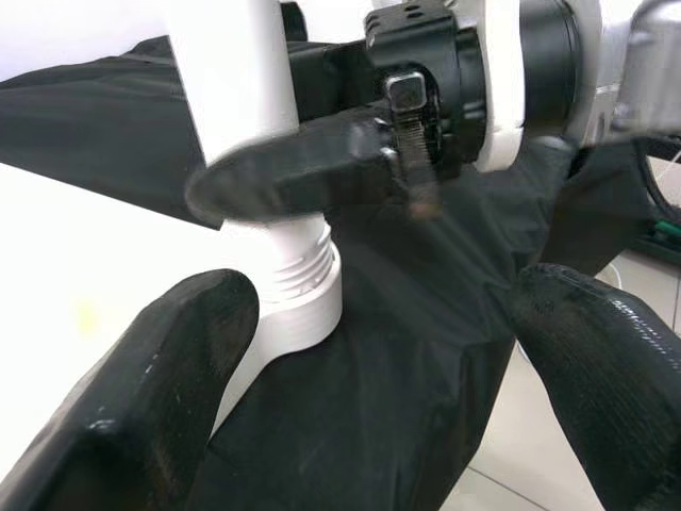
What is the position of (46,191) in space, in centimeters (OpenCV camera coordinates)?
(-20.4, -4.3, 29.5)

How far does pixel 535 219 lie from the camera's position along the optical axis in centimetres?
27.9

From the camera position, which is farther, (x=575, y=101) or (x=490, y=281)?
(x=490, y=281)

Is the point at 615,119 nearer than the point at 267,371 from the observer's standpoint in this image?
Yes

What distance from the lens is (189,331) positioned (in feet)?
0.232

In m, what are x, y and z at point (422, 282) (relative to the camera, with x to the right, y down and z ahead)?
(0.043, 0.015, 0.233)

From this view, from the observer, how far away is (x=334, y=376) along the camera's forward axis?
0.618 ft

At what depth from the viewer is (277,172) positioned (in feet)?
0.415

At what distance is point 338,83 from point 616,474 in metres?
0.147

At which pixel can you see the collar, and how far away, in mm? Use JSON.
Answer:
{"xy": [302, 286], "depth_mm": 189}

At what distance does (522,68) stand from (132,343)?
0.396 feet

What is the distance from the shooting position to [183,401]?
6.6cm

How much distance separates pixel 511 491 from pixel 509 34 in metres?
0.844

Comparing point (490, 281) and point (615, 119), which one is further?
point (490, 281)

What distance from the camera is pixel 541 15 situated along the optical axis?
0.124m

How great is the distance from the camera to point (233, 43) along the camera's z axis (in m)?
0.129

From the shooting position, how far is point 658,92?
0.422 ft

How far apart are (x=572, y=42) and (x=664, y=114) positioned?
0.126 ft
